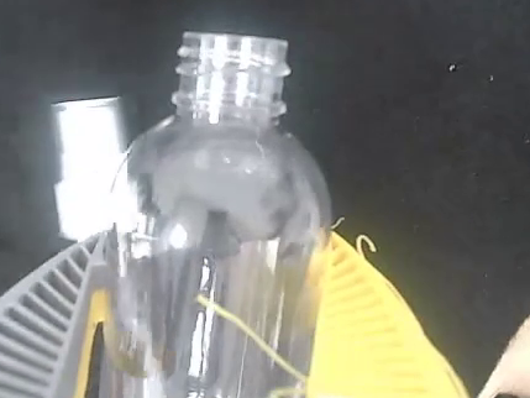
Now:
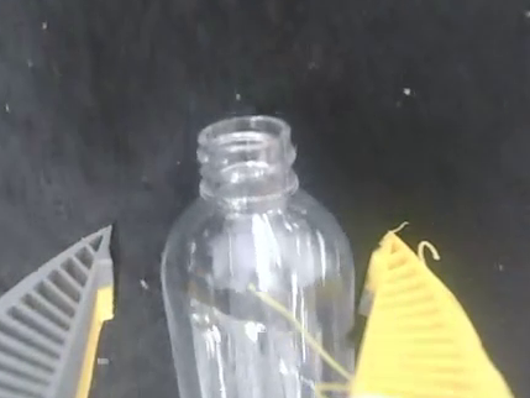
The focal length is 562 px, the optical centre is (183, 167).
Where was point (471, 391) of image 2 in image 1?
on the gripper
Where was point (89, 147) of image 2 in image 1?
hidden
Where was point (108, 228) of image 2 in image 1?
out of view
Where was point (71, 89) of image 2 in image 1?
hidden
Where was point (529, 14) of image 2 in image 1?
hidden
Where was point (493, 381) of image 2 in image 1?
on the gripper
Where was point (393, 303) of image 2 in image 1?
on the gripper
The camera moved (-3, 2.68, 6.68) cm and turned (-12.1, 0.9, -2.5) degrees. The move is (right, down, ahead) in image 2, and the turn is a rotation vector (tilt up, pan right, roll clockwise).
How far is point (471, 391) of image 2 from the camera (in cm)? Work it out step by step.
Same point in image 1: it moves with the camera, so can't triangulate
Depth by eye ≈ 8.3 cm
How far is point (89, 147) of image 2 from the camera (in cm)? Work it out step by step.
Same point in image 1: hidden, so can't triangulate
Depth by eye ≈ 14.3 cm
